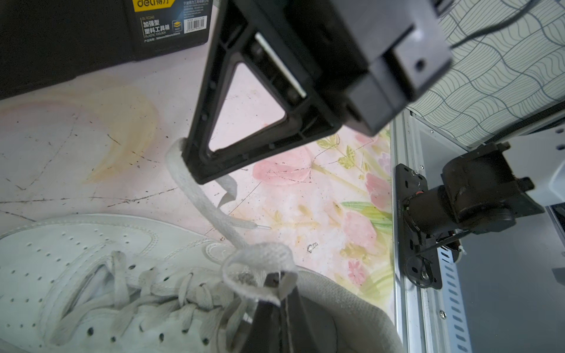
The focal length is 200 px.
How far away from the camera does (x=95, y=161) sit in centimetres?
21.0

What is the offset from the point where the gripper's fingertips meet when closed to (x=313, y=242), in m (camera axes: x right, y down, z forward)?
(0.046, 0.038, 0.169)

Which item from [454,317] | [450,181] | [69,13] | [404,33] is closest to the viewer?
[404,33]

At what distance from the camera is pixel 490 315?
1.036 ft

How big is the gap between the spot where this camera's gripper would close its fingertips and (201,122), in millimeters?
82

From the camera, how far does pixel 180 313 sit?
0.110 m

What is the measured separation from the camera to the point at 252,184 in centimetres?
26.9

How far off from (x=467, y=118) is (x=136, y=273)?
2.341ft

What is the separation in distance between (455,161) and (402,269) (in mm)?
161

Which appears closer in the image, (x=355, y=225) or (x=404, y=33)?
(x=404, y=33)

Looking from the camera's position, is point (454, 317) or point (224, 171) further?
point (454, 317)

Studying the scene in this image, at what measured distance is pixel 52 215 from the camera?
17.9 cm

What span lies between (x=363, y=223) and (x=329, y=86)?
28.1 centimetres

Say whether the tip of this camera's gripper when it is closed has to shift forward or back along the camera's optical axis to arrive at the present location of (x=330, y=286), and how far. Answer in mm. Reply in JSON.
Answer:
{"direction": "forward", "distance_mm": 58}

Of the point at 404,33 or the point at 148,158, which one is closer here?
the point at 404,33

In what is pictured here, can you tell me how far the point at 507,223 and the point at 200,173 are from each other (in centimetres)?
33.1

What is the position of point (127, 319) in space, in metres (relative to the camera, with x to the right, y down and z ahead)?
(-0.084, 0.077, 0.110)

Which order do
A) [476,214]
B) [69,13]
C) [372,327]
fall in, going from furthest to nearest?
[476,214], [69,13], [372,327]

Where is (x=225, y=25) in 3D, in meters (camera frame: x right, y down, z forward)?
(-0.020, -0.050, 0.073)

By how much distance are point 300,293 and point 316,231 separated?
4.93 inches

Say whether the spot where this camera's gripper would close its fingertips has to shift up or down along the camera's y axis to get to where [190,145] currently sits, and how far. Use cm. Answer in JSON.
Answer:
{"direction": "up", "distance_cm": 6.3}

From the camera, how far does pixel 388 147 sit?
0.423 metres

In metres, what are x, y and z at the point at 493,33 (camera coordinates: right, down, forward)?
(0.409, -0.246, 0.377)

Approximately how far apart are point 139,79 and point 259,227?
250mm

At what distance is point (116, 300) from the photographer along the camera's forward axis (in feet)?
0.387

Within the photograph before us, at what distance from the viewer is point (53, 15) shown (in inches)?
7.23

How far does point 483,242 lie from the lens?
392 millimetres
